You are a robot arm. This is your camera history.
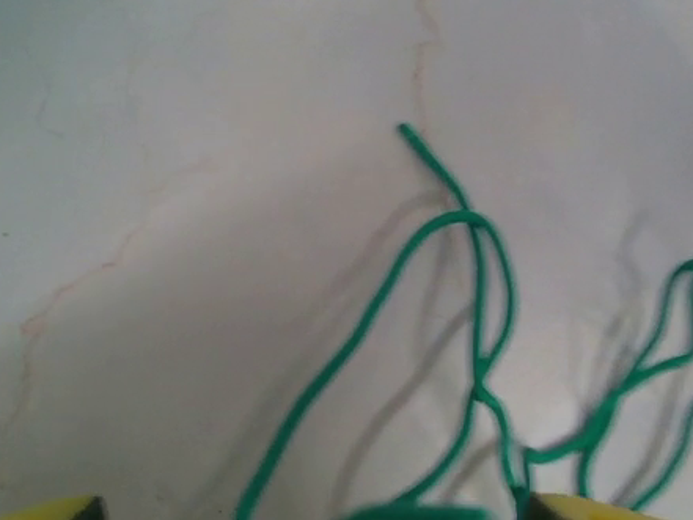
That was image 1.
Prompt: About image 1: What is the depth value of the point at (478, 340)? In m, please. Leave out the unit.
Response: 0.161

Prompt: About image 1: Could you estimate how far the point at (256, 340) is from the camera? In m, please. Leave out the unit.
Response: 0.134

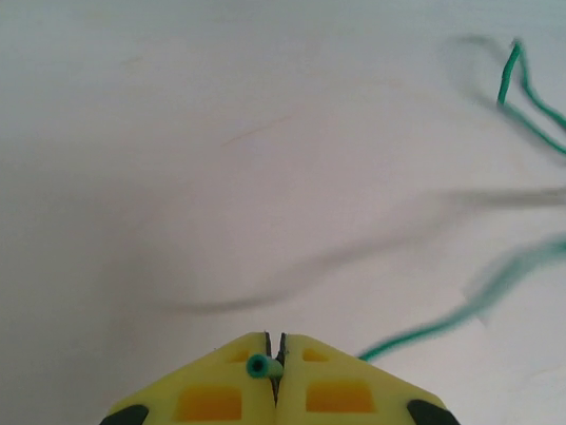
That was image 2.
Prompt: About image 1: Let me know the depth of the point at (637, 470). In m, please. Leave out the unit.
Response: 0.172

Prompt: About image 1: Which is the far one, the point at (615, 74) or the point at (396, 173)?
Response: point at (615, 74)

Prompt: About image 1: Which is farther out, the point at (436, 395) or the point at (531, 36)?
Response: point at (531, 36)

